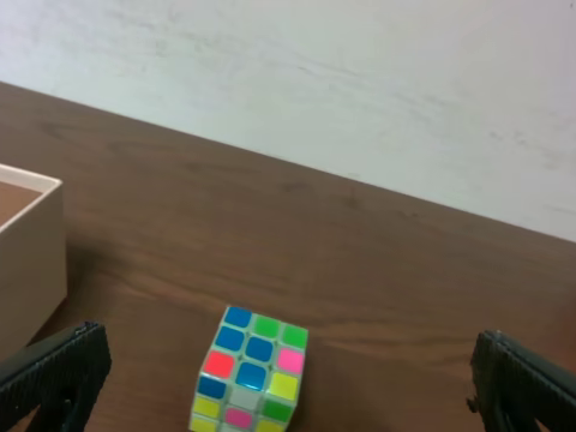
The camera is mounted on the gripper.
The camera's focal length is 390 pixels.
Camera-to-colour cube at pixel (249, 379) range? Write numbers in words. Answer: Twenty-one centimetres
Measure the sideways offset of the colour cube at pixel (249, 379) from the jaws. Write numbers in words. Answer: Two centimetres left
